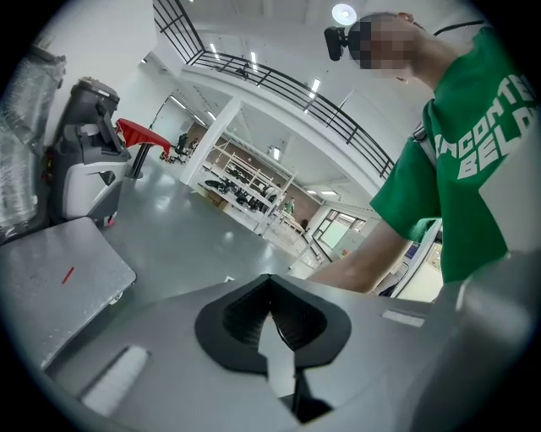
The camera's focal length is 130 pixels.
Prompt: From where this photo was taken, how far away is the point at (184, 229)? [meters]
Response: Maybe 1.513 meters.

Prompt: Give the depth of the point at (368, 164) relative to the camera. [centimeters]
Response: 242.7 centimeters from the camera.

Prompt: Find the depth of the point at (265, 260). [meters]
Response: Its depth is about 2.216 meters.

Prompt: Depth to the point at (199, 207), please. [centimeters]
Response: 232.4 centimeters from the camera.

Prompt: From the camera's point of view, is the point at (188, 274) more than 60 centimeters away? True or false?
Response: True

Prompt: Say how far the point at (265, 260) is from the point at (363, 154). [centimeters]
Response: Estimated: 341.9 centimeters.

